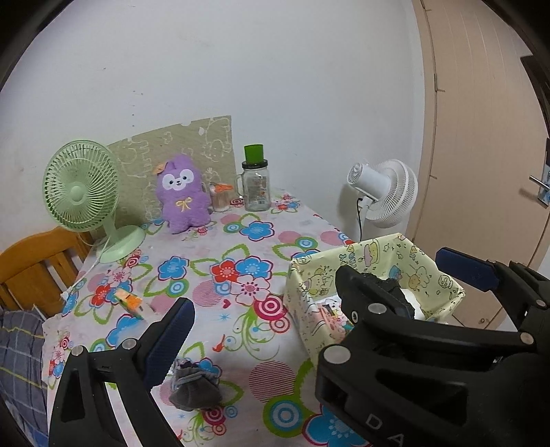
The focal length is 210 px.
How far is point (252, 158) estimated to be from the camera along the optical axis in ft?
1.753

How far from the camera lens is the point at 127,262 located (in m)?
0.432

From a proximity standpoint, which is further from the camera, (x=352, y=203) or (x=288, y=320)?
(x=352, y=203)

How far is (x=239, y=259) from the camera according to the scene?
427mm

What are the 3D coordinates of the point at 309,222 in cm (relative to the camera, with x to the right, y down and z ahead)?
(8.2, -4.6, 53.9)

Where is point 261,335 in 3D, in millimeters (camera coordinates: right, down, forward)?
(-22, 136, 280)

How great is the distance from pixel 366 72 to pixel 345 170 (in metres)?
0.471

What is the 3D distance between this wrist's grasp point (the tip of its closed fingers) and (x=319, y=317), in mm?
80

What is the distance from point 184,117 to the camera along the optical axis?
0.506 meters

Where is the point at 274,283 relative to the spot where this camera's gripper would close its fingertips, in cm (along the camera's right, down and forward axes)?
(-0.5, 4.1, 23.6)

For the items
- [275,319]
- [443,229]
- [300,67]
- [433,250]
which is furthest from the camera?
[433,250]

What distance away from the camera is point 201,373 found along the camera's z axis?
0.651ft

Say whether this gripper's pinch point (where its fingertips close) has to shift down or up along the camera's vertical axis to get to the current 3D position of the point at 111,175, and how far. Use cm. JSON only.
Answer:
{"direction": "up", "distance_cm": 17.5}

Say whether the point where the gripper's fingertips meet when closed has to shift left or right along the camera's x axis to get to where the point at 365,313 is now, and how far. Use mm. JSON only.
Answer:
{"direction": "right", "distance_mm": 30}

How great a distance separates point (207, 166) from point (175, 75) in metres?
0.323

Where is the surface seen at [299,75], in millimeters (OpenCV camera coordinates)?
(77, -566, 562)

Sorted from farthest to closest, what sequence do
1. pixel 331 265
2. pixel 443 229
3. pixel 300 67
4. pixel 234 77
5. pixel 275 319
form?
pixel 443 229 > pixel 300 67 > pixel 234 77 > pixel 275 319 > pixel 331 265

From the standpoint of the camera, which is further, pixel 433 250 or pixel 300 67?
pixel 433 250

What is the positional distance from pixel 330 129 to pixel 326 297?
26.24 inches

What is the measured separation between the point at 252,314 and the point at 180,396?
0.168 meters

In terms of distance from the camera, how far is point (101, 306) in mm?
306

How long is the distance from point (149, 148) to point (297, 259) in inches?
22.09

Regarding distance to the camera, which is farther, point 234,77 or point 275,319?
point 234,77

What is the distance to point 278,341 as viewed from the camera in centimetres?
27.1

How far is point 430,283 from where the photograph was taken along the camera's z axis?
239 millimetres

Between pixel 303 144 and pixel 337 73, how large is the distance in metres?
0.337

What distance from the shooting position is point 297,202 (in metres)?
0.649
